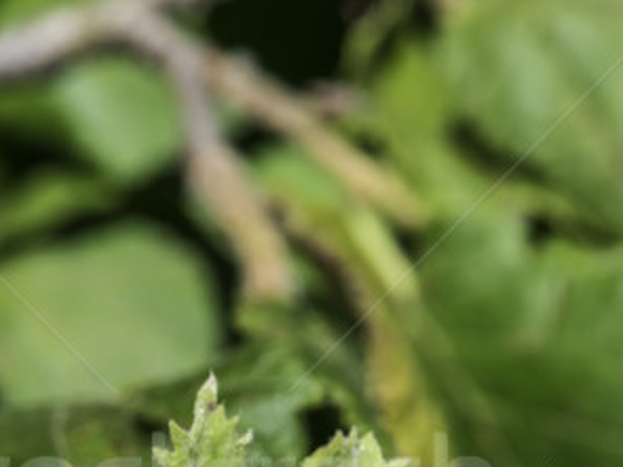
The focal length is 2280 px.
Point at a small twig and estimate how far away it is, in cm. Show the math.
Pixel: (216, 159)
Opposite edges: (150, 15), (277, 296)
Span in the image = sqrt((277 - 150)**2 + (296 - 15)**2) = 308 px
Actual span ~ 2.9 cm
Depth = focal length * actual span / span in the image = 2280 * 2.9 / 308 = 21.5 cm
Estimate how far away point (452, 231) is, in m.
0.215
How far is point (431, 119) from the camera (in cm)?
24.0
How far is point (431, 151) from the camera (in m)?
0.239
